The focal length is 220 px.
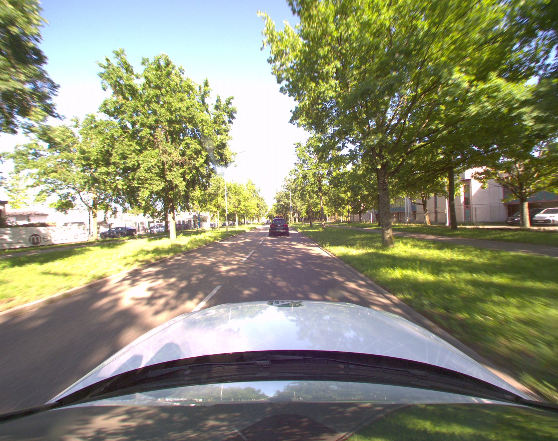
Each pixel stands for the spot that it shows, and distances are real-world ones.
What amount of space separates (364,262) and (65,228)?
27.2 metres

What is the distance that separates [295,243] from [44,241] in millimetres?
22082

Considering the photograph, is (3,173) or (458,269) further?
(3,173)

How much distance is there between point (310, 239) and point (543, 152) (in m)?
15.1

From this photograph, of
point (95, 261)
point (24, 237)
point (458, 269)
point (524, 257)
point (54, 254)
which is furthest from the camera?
point (24, 237)

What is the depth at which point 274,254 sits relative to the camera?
31.2 feet

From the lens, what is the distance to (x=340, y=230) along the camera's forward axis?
21.4 metres

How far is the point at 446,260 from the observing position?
6505 mm

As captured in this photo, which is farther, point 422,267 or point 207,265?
point 207,265

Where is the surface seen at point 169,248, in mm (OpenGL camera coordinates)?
(-5950, -1481, -11866)

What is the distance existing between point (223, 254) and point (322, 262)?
4.82 m

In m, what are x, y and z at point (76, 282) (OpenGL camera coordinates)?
(-5.12, -1.55, -5.57)

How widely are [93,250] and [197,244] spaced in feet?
18.3

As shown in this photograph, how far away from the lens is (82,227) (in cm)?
2273

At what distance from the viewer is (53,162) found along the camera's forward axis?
16.6 m

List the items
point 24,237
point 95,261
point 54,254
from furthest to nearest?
point 24,237
point 54,254
point 95,261

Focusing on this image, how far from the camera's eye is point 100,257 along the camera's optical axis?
10.2m

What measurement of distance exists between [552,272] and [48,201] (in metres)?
27.6

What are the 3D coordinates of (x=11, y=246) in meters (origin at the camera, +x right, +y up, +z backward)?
(-20.41, -1.91, -16.82)

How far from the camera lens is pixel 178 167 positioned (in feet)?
45.2

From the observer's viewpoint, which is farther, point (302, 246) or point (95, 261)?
point (302, 246)

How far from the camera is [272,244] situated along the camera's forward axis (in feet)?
44.6

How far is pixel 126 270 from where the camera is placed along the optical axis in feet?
23.5
